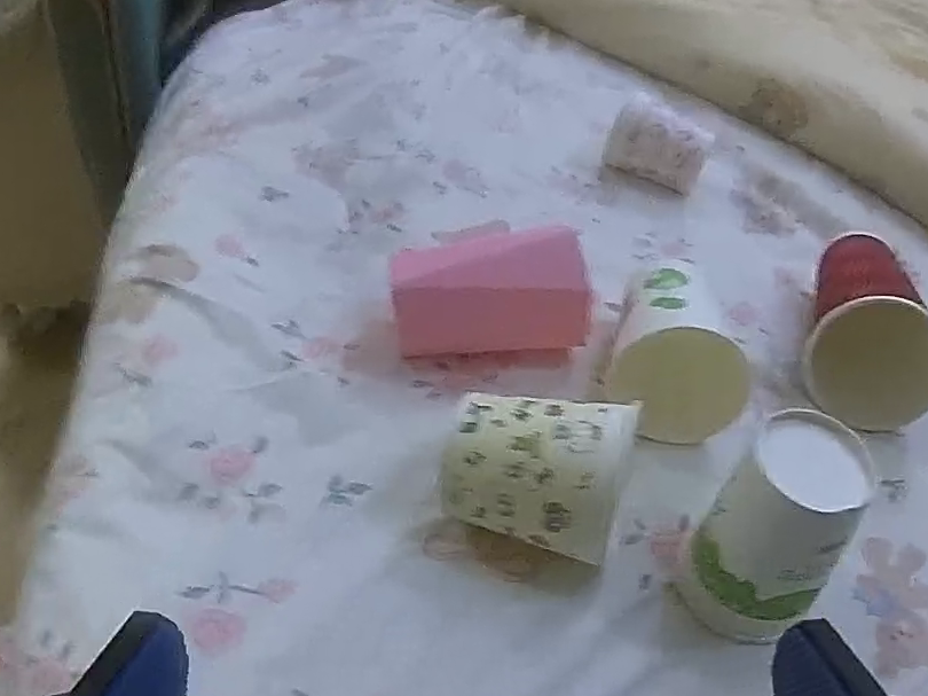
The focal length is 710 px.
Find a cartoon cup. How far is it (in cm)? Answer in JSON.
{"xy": [533, 469], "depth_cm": 26.0}
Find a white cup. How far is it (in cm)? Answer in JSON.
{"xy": [762, 553], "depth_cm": 24.6}
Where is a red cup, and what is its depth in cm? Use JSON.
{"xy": [877, 356], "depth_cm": 33.7}
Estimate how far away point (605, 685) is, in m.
0.255
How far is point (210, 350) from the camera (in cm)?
33.5
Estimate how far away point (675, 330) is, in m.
0.303
